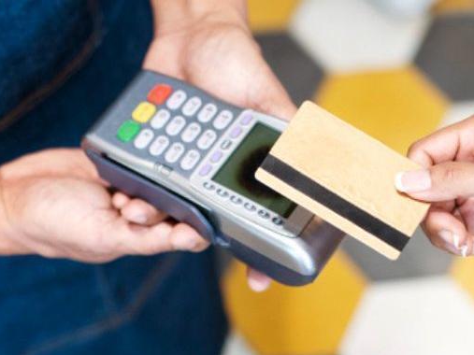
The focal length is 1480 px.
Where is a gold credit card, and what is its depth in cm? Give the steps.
Location: (343, 179)
Edges: (282, 133), (412, 232)
Apparent size = √((412 − 282)² + (232 − 133)²) = 163 px
Real size ≈ 8.4 cm
Distance = focal length × real size ÷ apparent size = 1480 × 8.4 ÷ 163 = 76.3 cm
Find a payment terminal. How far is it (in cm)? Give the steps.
Location: (208, 174)
Edges: (114, 102), (323, 263)
Apparent size = √((323 − 114)² + (263 − 102)²) = 264 px
Real size ≈ 14.8 cm
Distance = focal length × real size ÷ apparent size = 1480 × 14.8 ÷ 264 = 83.0 cm
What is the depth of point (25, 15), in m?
0.818
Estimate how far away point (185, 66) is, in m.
0.906
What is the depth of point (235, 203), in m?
0.811
